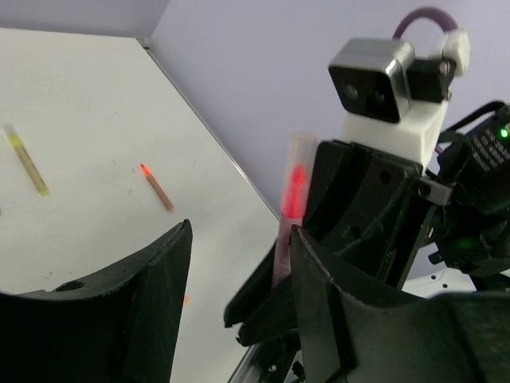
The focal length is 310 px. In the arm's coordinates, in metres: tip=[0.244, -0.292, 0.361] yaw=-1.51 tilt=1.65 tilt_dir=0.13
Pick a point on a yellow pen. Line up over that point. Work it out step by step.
Yellow pen: pixel (25, 155)
Spot straight below the gripper: (44, 381)
Offset right in the picture: about -0.151 m
Offset up in the picture: about 0.257 m
Picture right, in the arm's axes = (cos(yaw), sin(yaw)) = (cos(-1.51), sin(-1.51)) = (0.061, -0.998)
Picture up, in the arm's axes = (-sin(yaw), cos(yaw)) = (0.998, 0.061)
Move = offset right * picture right + offset up * picture up = -0.151 * (0.061, -0.998) + 0.257 * (0.998, 0.061) = (0.247, 0.166) m
Target = tip + move = (0.244, -0.292) + (0.247, 0.166) = (0.491, -0.126) m
Length of the move = sqrt(0.247^2 + 0.166^2) = 0.298 m
Lined up before the move (within 0.02 m)? 0.298 >= 0.02, so no
